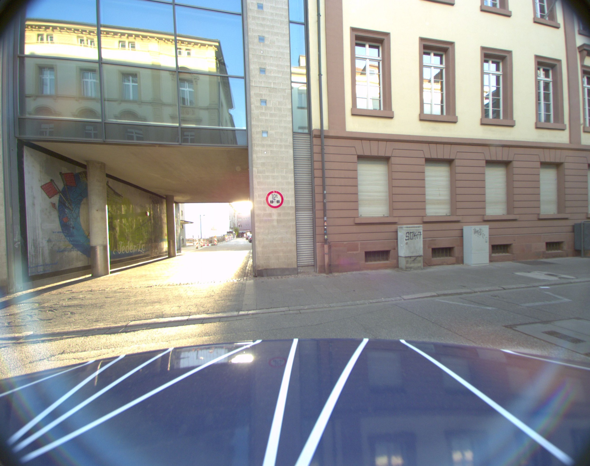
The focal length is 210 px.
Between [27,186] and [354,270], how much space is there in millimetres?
10026

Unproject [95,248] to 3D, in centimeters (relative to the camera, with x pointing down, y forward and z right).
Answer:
(46, 750, -724)

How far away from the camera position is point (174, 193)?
1311cm

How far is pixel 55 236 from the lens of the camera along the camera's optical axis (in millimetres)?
6661

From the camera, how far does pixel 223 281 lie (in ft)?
22.4

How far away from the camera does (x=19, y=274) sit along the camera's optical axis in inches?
222

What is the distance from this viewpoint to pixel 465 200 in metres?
7.84

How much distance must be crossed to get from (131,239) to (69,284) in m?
4.11

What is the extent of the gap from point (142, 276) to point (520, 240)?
1508 centimetres

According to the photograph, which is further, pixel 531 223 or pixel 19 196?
pixel 531 223

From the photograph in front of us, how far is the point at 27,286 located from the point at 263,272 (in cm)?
654

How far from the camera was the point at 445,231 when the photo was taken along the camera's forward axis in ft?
25.3

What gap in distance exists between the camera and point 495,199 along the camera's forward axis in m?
8.39

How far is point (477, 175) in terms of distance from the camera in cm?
793

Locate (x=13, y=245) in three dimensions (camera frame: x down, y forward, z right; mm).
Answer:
(271, 5477, -7473)

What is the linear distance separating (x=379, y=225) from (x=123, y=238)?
11.6 m

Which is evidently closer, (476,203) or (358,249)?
(358,249)

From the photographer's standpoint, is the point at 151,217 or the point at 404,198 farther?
the point at 151,217

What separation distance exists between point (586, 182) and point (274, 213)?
44.3ft

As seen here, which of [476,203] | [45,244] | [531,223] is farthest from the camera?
[531,223]

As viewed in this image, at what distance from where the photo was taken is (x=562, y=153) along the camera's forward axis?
872 cm

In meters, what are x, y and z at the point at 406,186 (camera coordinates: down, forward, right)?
(-1.71, 7.35, 3.91)

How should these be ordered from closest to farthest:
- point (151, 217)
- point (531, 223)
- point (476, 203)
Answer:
1. point (476, 203)
2. point (531, 223)
3. point (151, 217)
